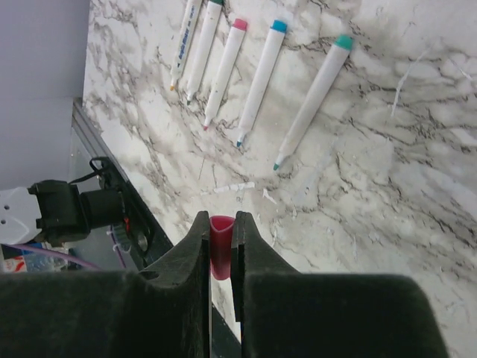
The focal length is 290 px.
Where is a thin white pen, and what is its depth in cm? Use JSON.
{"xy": [239, 27], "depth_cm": 25.6}
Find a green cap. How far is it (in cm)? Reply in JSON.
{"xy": [343, 41], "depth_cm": 19.1}
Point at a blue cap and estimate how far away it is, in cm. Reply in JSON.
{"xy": [279, 25], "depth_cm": 22.6}
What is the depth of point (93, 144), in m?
0.579
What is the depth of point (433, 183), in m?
0.173
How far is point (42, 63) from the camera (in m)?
0.544
